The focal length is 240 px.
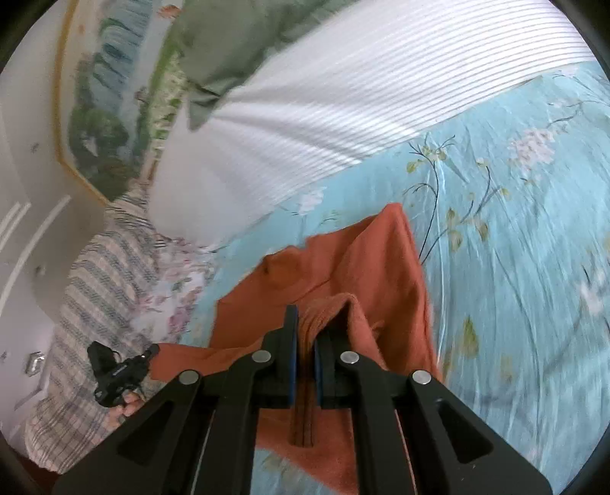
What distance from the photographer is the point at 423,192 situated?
0.24m

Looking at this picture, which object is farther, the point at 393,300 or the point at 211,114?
the point at 211,114

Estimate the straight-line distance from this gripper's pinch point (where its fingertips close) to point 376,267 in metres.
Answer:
0.13

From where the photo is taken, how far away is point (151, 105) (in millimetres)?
540

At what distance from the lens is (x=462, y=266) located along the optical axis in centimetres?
17.1

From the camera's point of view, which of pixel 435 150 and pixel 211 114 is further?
pixel 211 114

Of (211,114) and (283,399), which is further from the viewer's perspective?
(211,114)

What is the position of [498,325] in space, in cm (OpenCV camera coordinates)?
(14.0, 5.1, 12.0)

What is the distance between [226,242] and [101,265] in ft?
1.60

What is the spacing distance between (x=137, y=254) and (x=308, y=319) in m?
0.90

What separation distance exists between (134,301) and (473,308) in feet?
3.08

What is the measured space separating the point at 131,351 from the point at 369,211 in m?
0.85

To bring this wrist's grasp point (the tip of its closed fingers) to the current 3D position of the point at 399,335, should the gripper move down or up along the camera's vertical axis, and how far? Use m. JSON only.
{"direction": "down", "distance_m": 0.033}

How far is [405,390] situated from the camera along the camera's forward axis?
2.49 inches

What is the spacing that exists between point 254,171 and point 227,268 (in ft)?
0.94

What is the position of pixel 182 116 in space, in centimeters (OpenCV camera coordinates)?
(-28.0, -31.8, 43.0)

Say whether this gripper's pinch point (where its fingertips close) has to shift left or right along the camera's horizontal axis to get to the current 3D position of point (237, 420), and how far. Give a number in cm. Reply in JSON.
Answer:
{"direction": "left", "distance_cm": 1.8}

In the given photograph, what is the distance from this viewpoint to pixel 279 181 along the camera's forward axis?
1.574 ft

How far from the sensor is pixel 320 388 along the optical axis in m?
0.07

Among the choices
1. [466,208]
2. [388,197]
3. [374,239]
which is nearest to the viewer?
[466,208]

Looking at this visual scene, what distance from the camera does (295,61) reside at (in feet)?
0.96

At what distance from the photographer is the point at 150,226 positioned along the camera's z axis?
807 millimetres

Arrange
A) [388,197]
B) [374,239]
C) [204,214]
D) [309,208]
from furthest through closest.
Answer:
[204,214] > [309,208] > [388,197] > [374,239]

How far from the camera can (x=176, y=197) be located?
616 mm

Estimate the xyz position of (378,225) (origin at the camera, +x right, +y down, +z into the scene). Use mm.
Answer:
(81, -30, 245)

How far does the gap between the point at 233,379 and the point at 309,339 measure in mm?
37

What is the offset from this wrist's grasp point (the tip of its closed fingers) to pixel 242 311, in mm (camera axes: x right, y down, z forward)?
(-116, 74, 305)
